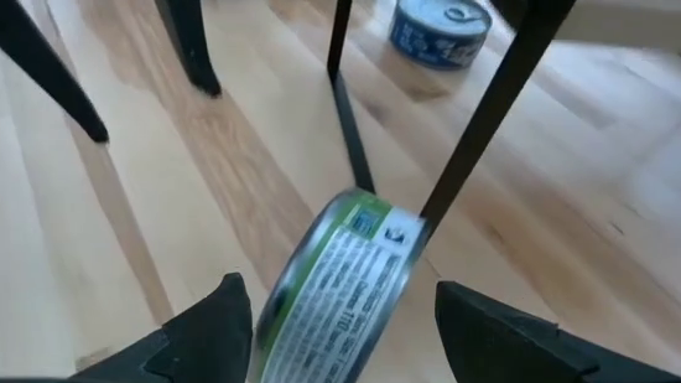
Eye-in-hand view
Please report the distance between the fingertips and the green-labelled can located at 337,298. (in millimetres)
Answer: 4 millimetres
